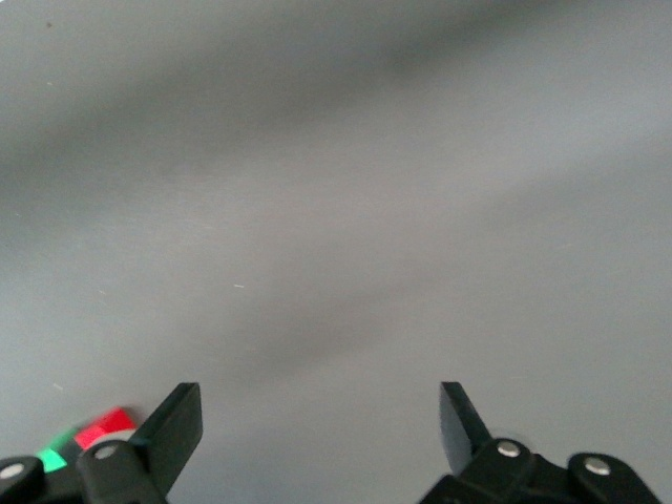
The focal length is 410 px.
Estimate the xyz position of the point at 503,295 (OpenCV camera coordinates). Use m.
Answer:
(0.155, 0.039, 0.380)

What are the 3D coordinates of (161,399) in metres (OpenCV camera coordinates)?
(-0.197, 0.162, 0.449)

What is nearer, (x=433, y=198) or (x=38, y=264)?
(x=433, y=198)

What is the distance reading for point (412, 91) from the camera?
1.109 ft

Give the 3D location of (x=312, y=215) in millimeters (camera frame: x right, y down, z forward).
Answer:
(-24, -35, 376)

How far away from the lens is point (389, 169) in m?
0.36

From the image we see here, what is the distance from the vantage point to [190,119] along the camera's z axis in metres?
0.36

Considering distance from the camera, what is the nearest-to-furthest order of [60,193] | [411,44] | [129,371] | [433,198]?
[411,44]
[433,198]
[60,193]
[129,371]

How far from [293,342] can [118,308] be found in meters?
0.19

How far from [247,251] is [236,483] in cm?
28.6

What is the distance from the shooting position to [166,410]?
0.13 meters

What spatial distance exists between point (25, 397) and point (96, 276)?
0.19 metres

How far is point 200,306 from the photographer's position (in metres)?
0.41

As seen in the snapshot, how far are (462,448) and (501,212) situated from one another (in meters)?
0.28

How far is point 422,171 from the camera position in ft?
1.17

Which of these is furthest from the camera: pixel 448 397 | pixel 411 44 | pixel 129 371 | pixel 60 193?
pixel 129 371

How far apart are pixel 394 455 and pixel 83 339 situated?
0.36 meters

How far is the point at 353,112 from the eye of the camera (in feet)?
1.14

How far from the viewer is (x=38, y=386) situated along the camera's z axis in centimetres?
45.9

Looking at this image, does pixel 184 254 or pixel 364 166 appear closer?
pixel 364 166

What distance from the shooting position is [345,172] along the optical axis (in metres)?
0.36

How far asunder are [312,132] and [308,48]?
0.221 ft

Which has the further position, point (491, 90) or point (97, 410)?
point (97, 410)
